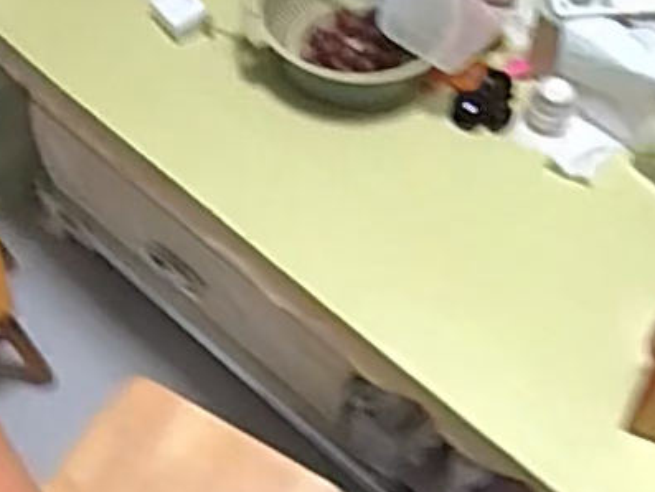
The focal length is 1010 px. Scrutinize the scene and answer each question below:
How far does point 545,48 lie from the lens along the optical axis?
3.569 feet

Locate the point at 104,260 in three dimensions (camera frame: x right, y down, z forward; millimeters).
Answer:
(-330, 19, 1493)

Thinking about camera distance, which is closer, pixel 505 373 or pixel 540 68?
pixel 505 373

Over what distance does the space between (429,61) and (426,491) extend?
21.36 inches

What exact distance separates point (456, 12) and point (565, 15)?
0.381ft

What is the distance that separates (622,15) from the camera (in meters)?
1.069

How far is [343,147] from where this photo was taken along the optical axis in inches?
42.78

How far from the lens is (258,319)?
125.2cm

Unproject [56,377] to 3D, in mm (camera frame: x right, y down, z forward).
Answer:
(-383, 183, 1443)

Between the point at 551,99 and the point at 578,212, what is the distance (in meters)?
0.126

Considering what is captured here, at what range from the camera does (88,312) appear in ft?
4.871

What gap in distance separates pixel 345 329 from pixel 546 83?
1.146 ft

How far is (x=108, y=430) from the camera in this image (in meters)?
1.104

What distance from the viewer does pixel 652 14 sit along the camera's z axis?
42.12 inches

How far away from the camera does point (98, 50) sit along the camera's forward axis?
1.118m

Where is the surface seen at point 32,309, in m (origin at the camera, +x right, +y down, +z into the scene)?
(-0.432, 0.091, 1.480)

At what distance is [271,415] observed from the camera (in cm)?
137.7

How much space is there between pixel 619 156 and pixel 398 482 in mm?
491

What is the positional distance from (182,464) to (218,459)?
0.039 metres

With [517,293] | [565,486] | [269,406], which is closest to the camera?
[565,486]

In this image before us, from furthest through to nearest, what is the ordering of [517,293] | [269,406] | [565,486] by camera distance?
1. [269,406]
2. [517,293]
3. [565,486]

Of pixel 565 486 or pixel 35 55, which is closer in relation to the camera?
pixel 565 486

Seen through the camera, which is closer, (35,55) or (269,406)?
(35,55)
